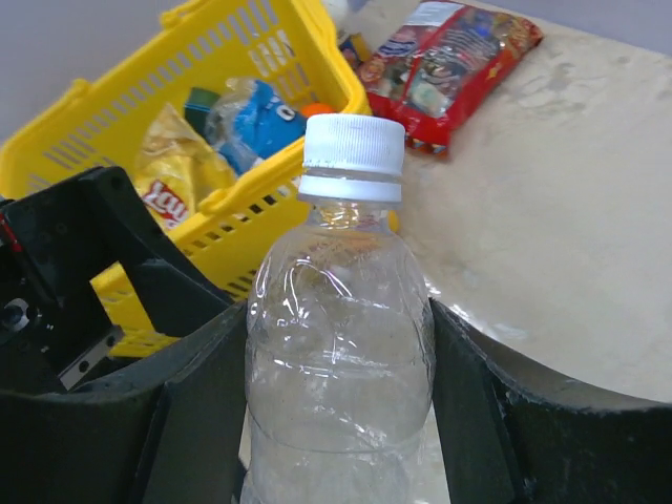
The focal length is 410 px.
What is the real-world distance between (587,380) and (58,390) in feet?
1.373

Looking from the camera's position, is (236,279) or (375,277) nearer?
(375,277)

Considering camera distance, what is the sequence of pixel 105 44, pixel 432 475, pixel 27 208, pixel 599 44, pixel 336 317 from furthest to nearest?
pixel 105 44 > pixel 599 44 > pixel 432 475 > pixel 27 208 > pixel 336 317

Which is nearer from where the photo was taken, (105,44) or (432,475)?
(432,475)

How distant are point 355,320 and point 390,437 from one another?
0.035 metres

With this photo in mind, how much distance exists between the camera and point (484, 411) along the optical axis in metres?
0.086

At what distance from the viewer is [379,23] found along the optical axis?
70.6 centimetres

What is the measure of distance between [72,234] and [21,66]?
1.617ft

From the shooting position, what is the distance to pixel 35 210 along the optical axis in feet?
0.621

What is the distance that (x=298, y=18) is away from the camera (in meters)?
0.414

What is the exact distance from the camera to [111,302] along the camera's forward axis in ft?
1.341

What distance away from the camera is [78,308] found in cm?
21.8

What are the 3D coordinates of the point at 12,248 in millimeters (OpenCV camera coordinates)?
(-150, -5, 184)

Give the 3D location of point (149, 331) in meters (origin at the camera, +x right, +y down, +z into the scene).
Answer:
(-0.231, 0.087, 0.488)

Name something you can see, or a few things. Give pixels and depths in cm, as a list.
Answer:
- bottle (341, 347): 11.2 cm
- red snack bag (452, 63): 53.2 cm
- cap (352, 147): 11.7 cm

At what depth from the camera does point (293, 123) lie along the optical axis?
443mm

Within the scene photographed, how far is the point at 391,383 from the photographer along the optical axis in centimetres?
11.5

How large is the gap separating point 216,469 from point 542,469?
0.075 metres
